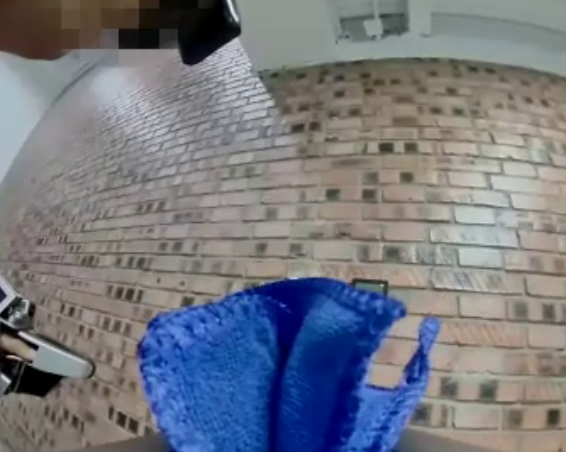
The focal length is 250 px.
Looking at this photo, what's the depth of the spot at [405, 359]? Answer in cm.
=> The camera is 48.6cm from the spot at [405, 359].
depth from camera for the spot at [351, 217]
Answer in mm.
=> 700mm or so.
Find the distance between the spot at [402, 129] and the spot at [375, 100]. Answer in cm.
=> ~17.6cm
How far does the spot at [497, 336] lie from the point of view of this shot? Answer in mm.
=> Around 444mm.
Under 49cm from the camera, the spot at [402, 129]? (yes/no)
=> no
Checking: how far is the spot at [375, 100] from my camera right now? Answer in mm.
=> 891mm or so.
